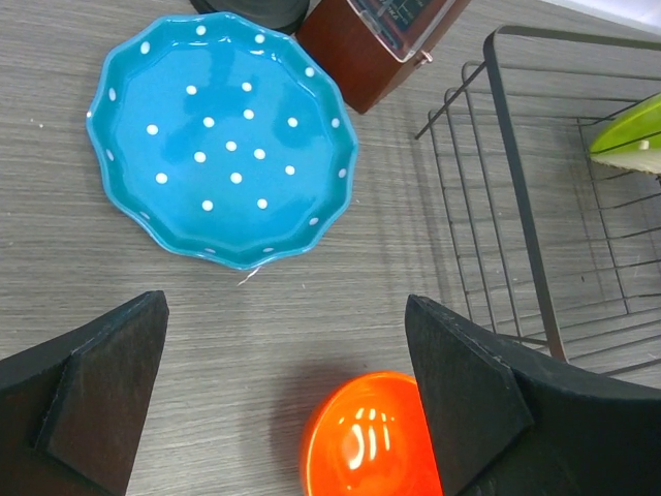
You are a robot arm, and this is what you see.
Please report the distance between the lens and the blue white-dotted plate near (222, 135). I need it in centimetres.

The blue white-dotted plate near (222, 135) sits 32.9 cm from the camera.

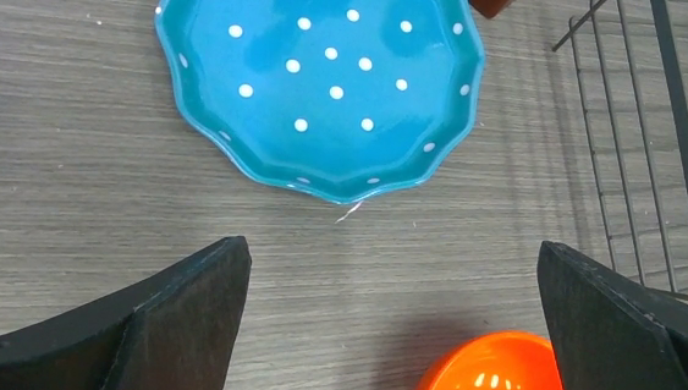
Please report the distance between the lens and the plate near (323, 45). I need it in centimetres.

The plate near (323, 45) sits 32.8 cm from the camera.

